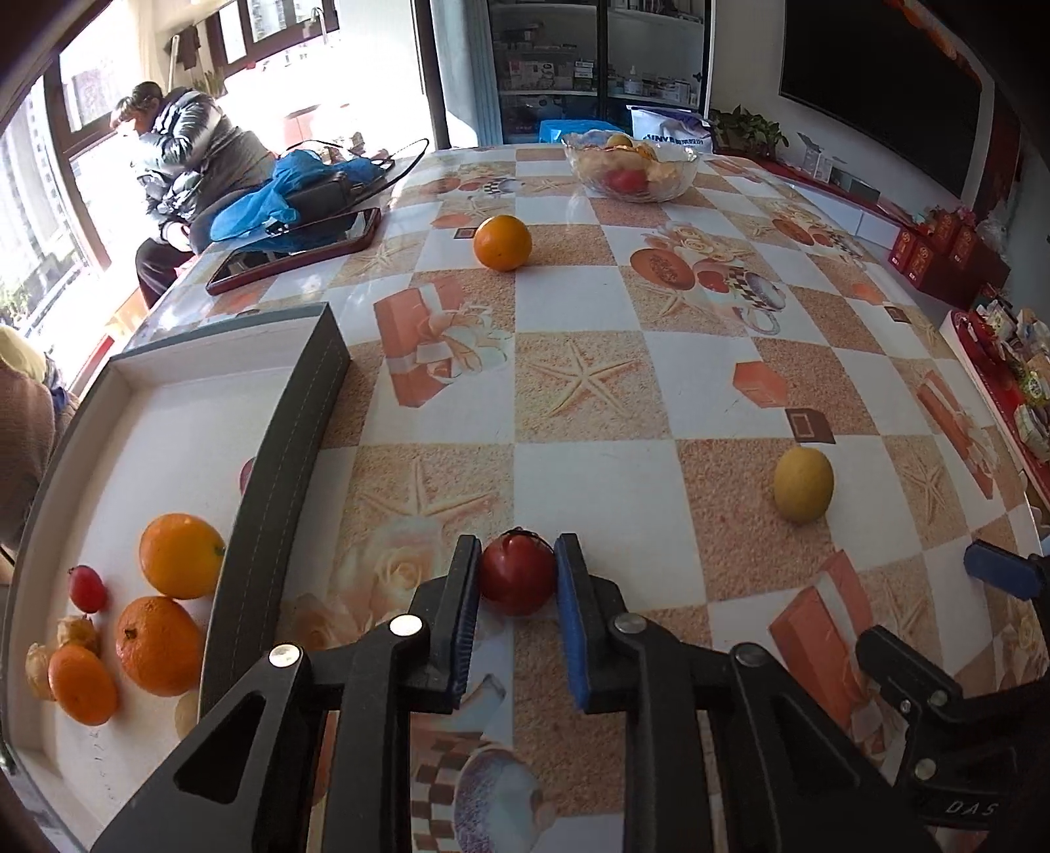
- Tell me if the small red fruit @ (519, 569) is wider than 1 cm.
- yes
- Work out how far the tray @ (172, 418) is from the small red fruit @ (519, 569). Reply in plain English.
- As the crow flies, the tray @ (172, 418) to the small red fruit @ (519, 569) is 21.7 cm.
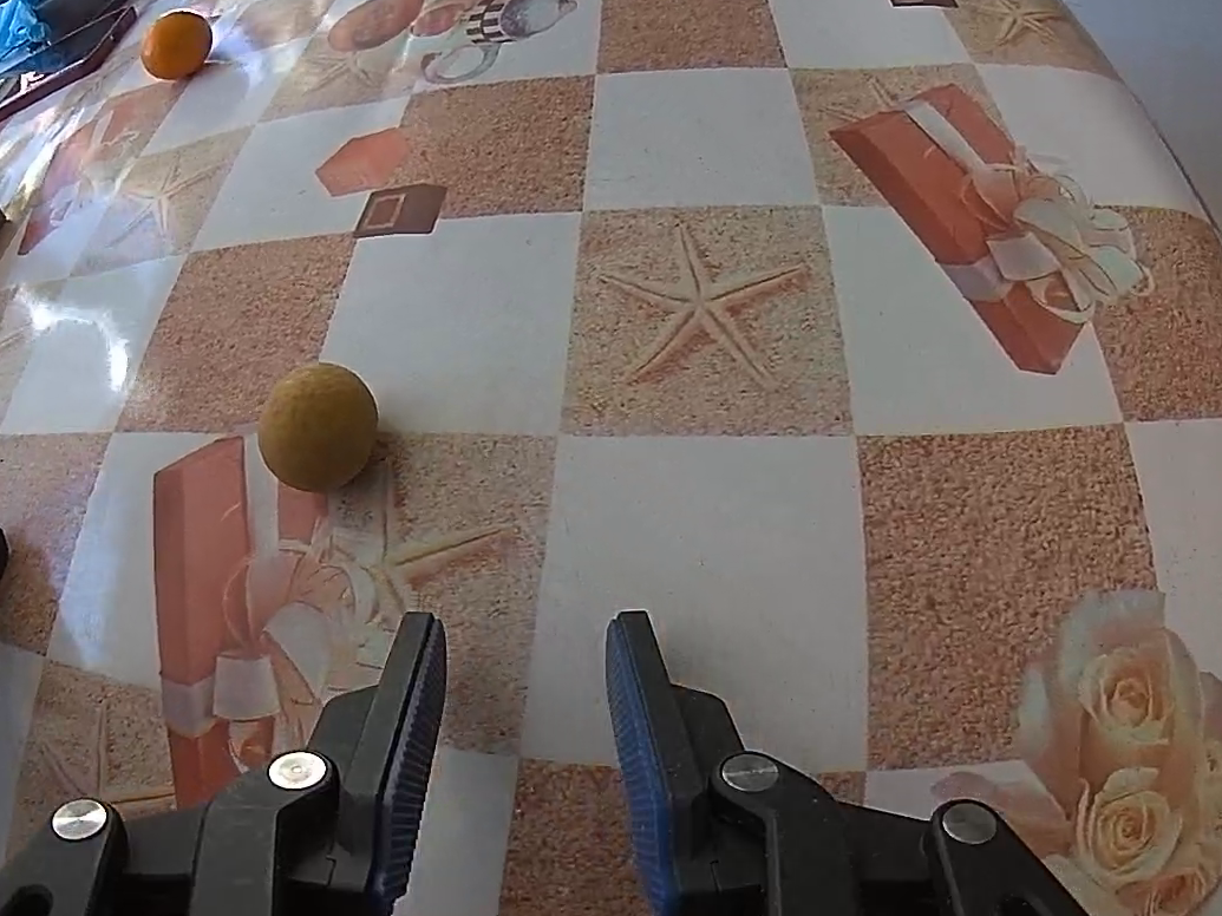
- Tell me if the yellow-green fruit @ (324, 414) is wider than 1 cm.
- yes
- Work out how far the yellow-green fruit @ (324, 414) is from the yellow round fruit @ (178, 41). Reply in plain English.
- As the crow flies, the yellow-green fruit @ (324, 414) to the yellow round fruit @ (178, 41) is 24.2 cm.
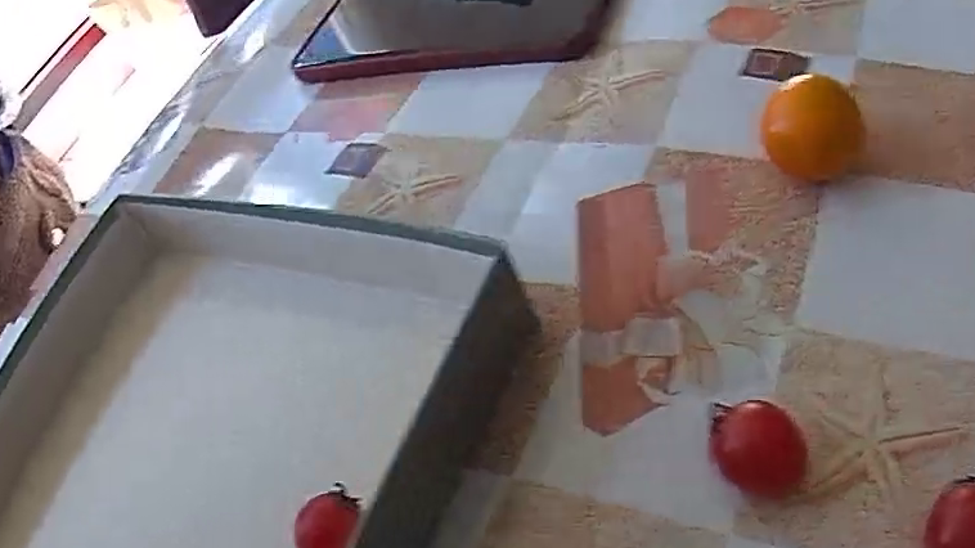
- Tell me if the tomato @ (758, 445) is wider than 1.1 cm.
- yes
- Work out how far the orange @ (814, 131) is from the tomato @ (758, 445). Reply in plain English.
- As the crow flies, the orange @ (814, 131) to the tomato @ (758, 445) is 10.5 cm.
